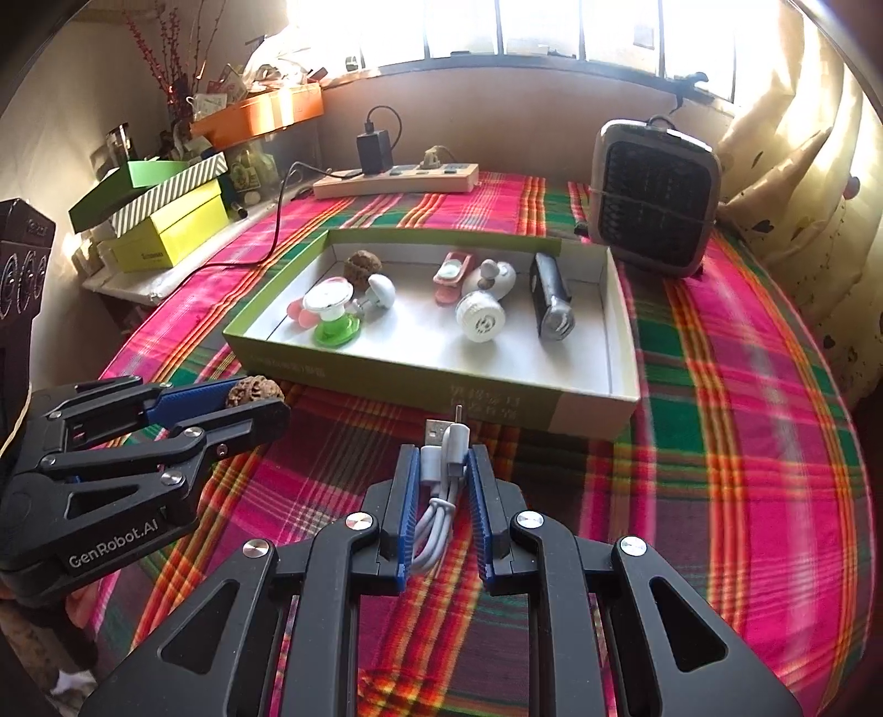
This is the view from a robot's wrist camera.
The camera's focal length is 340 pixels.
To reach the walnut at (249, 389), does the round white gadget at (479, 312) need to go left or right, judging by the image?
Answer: Left
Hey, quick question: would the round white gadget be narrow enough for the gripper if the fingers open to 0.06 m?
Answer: Yes
